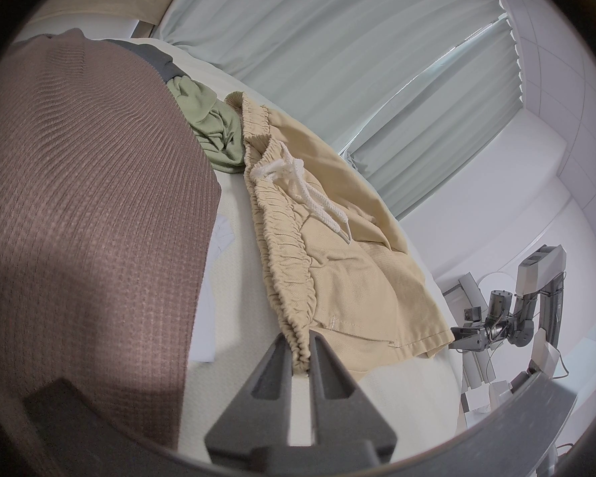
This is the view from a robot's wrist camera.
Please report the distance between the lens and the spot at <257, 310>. Approximately 92 mm
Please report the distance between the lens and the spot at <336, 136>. Approximately 1149 mm
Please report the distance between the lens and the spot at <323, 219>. Approximately 143 mm
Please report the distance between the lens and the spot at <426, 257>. Approximately 1866 mm
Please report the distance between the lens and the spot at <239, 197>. Approximately 141 mm
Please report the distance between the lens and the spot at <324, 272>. Approximately 108 mm
